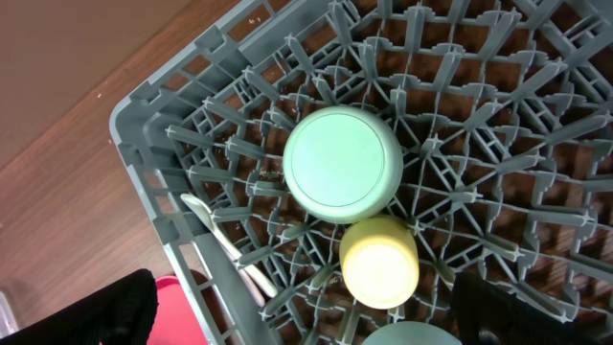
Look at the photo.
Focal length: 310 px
remaining stroke from fingertips to the white spoon @ (196, 205) (centimeters)	23
left/right shift for the white spoon @ (196, 205) (centimeters)	left by 12
